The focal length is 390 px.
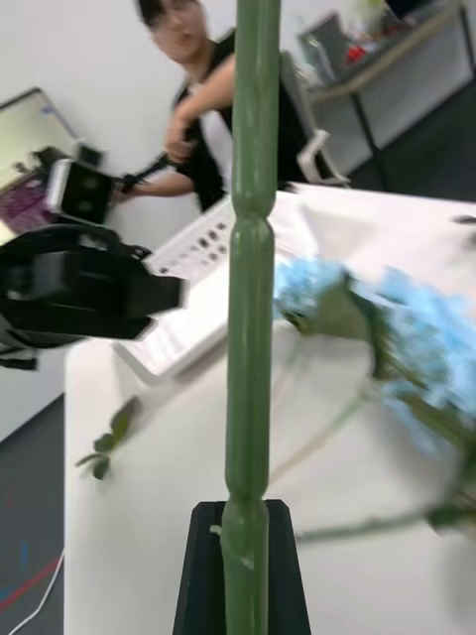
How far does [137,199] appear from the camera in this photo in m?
2.226

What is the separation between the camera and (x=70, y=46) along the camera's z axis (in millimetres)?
1864

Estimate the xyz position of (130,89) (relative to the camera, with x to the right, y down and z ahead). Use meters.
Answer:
(-0.539, -1.205, 2.031)

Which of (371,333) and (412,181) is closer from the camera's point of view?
(371,333)

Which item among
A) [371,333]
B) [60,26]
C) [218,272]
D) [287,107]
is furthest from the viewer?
[60,26]

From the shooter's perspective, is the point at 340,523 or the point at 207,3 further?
the point at 207,3

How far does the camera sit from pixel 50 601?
1412 millimetres

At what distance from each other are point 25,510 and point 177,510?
1.870m

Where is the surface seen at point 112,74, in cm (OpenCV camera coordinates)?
(-61.6, -124.9, 197.5)

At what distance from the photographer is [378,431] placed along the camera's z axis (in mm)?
378

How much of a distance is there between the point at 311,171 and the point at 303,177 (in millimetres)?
41

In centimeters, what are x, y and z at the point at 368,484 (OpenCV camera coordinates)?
(12.1, 14.8, 34.5)

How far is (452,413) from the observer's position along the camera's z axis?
0.973 ft

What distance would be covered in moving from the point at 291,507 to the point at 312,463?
47mm

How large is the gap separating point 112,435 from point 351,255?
1.528 feet

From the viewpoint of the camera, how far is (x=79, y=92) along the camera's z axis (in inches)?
76.78

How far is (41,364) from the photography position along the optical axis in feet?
7.676

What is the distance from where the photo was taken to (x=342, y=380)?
1.468 ft

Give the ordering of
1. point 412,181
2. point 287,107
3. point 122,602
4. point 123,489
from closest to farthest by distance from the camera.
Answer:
point 122,602 < point 123,489 < point 287,107 < point 412,181

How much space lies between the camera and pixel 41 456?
7.060ft

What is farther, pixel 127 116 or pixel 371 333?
pixel 127 116

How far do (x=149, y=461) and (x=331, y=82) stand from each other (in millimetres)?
1850

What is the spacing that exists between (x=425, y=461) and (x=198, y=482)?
0.804 ft
